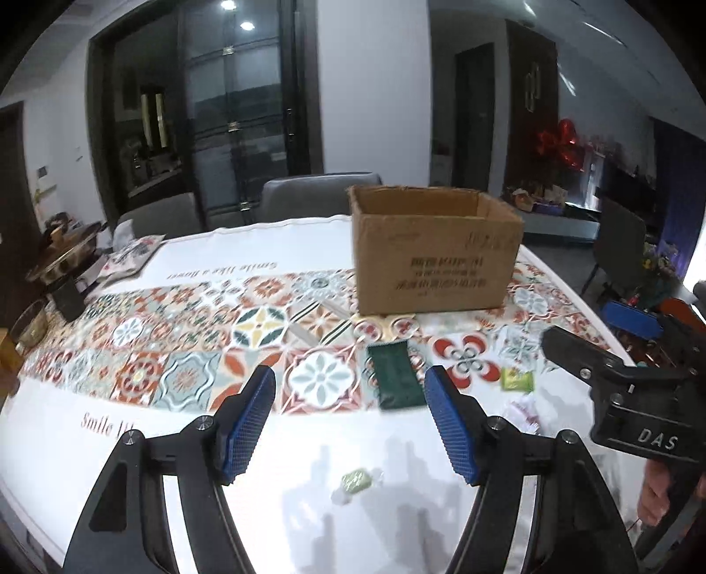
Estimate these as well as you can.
Input: which is tinier in reality, the dark green packet or the cardboard box at [427, 247]?
Output: the dark green packet
Input: From what you can see on screen, is the dark green packet up or down from the cardboard box at [427, 247]?
Output: down
